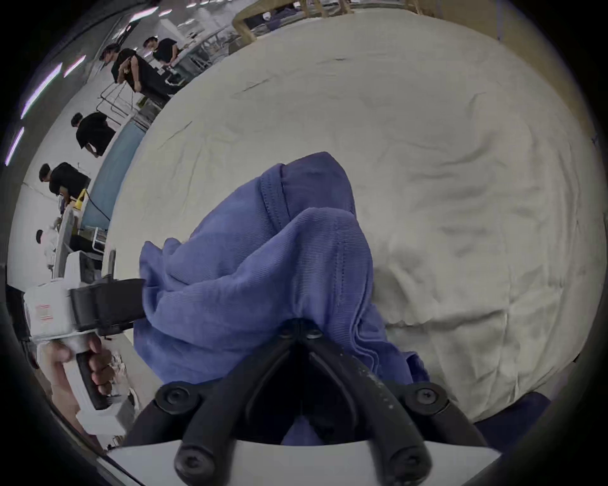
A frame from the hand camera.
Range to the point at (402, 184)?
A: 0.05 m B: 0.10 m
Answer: B
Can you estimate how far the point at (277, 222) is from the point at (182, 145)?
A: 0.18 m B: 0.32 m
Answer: B
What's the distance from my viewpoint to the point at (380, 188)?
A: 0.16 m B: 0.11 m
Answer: B
